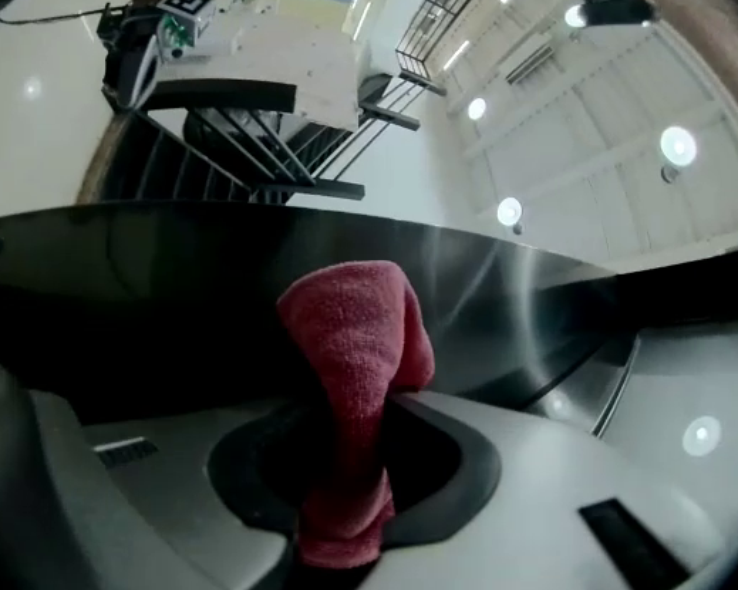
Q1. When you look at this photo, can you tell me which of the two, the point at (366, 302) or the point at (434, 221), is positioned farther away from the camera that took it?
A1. The point at (434, 221)

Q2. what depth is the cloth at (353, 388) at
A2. 0.09 m

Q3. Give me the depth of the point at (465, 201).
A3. 4.67 m

